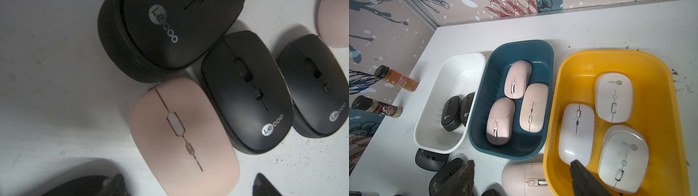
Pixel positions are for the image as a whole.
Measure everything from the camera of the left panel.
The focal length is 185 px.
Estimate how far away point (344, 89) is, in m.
0.159
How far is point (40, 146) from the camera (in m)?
0.112
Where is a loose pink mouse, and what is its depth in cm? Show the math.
Position in the image: (182, 145)
Edges: (149, 168), (222, 125)
Size in the image = √((222 − 149)² + (168 − 125)²) = 85 px
True size ≈ 5.5 cm
Depth = focal length × true size / size in the image = 185 × 5.5 / 85 = 12.0 cm
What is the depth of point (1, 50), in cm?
9.8
